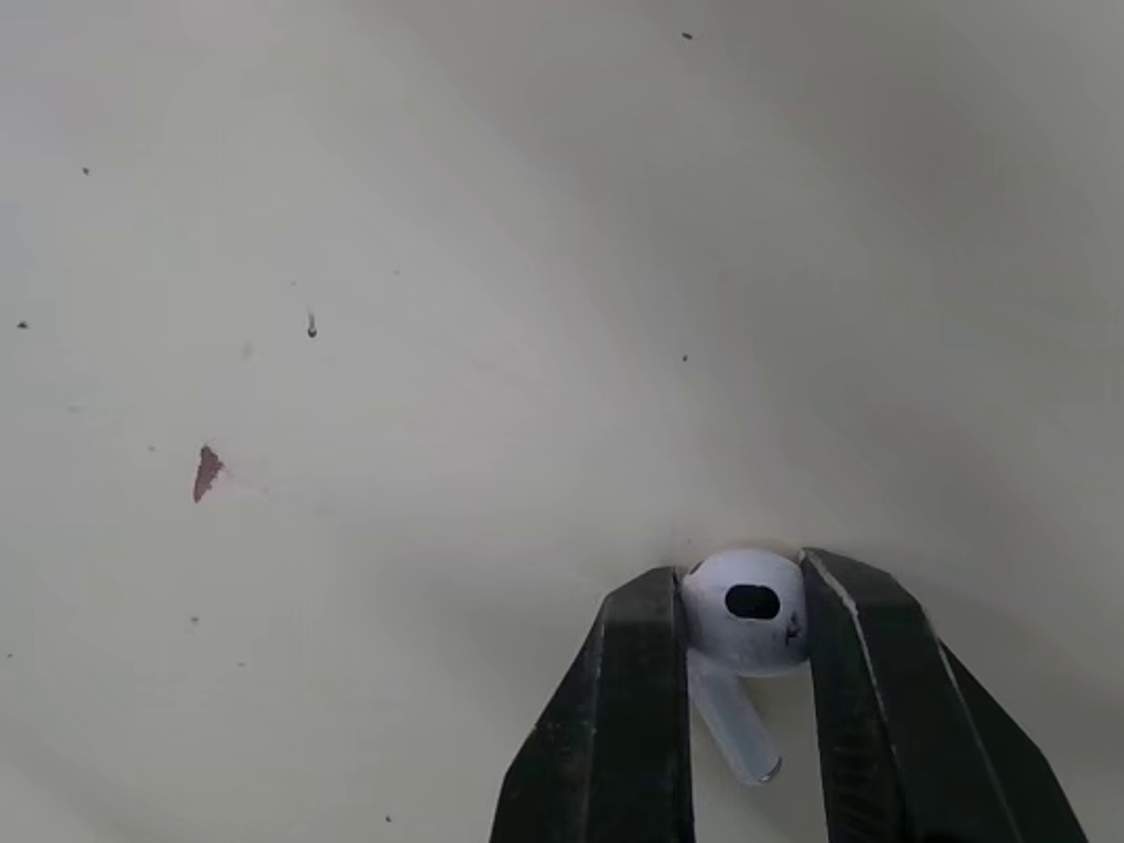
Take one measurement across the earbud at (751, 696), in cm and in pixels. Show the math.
True size ≈ 3.0 cm
Edge pixels: (738, 548), (760, 786)
Size in pixels = √((760 - 738)² + (786 - 548)²) = 239 px
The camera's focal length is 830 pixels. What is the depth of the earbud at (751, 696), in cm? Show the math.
Distance = focal length · true size / size in pixels = 830 · 3.0 / 239 = 10.4 cm
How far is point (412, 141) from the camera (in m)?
0.095
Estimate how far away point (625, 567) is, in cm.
10.5
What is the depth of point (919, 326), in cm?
9.7
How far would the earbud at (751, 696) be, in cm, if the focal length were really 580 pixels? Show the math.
Distance = focal length · true size / size in pixels = 580 · 3.0 / 239 = 7.3 cm
